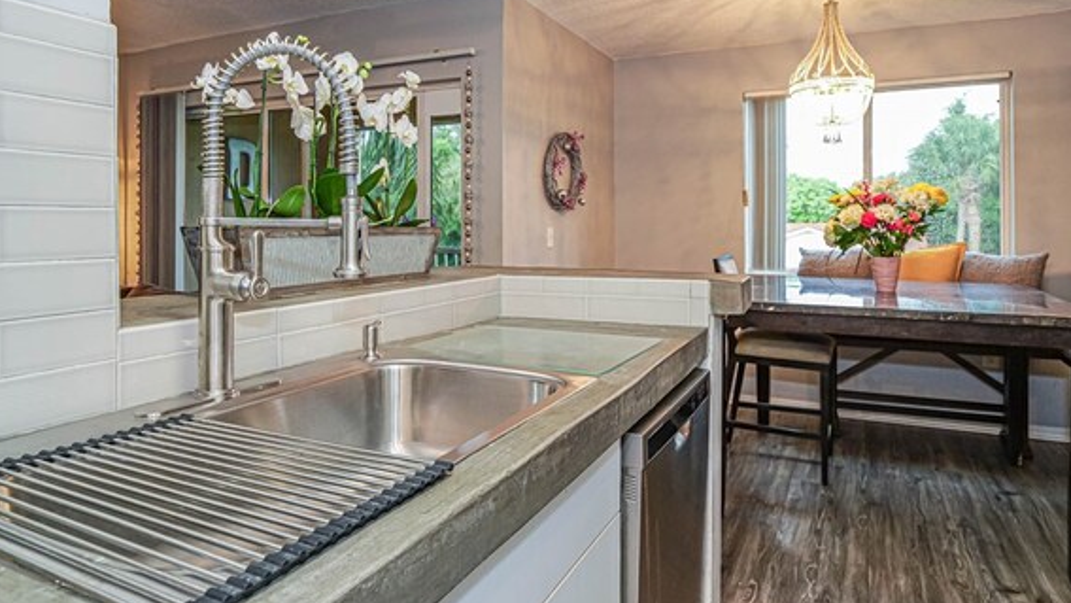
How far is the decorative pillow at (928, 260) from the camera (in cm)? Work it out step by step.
Edges: (900, 261), (963, 261)
Actual span ~ 35.9 cm
Apparent span = 963 - 900 = 63 px
Focal length ~ 650 px
Distance = focal length * actual span / apparent span = 650 * 35.9 / 63 = 370.4 cm
